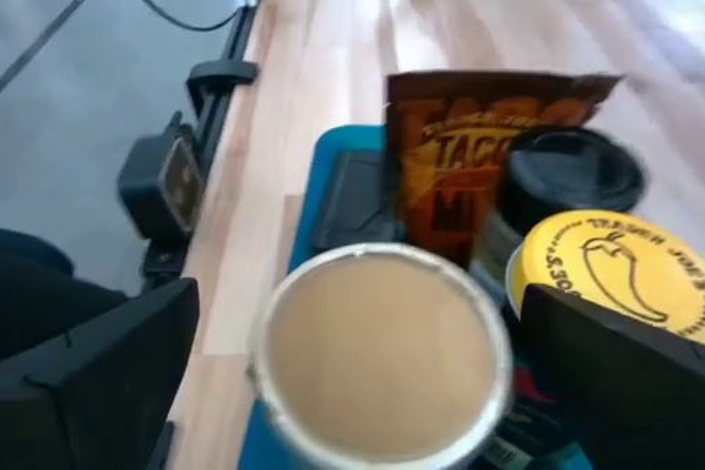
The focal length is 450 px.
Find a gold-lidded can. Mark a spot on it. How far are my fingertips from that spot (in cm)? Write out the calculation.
Where the fingertips would meet: at (366, 301), depth ≈ 10.9 cm
Gold-lidded can: at (382, 352), depth ≈ 10.4 cm
Forward = object depth - fingertip depth = 10.4 - 10.9 = -0.5 cm
Right of the fingertips ≈ 0.3 cm
Down from the fingertips ≈ 1.1 cm
Distance = √(forward² + right² + down²) = √((-0.5)² + 0.3² + 1.1²) = 1.2 cm
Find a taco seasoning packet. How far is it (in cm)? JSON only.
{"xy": [457, 112], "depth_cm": 17.0}
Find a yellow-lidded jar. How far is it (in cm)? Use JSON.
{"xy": [599, 254], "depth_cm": 11.6}
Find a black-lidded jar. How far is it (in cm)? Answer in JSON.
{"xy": [572, 171], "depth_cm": 14.4}
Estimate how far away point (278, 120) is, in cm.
35.1
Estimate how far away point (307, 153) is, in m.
0.323
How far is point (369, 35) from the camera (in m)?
0.434
